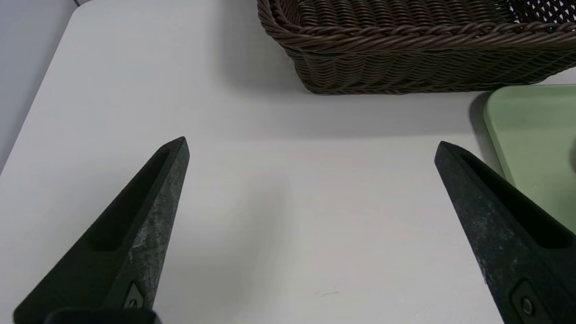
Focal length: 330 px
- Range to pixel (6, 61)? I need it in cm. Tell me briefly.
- About 30.1 cm from the camera.
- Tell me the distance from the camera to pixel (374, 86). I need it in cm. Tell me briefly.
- Looks like 30.3 cm.
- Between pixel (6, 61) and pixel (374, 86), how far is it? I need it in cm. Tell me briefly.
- Looks like 33.9 cm.
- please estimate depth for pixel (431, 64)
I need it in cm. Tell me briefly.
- Somewhere near 26.5 cm.
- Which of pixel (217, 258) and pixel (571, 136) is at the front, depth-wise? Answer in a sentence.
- Pixel (217, 258) is closer.
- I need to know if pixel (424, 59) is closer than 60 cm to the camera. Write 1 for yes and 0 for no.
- 1
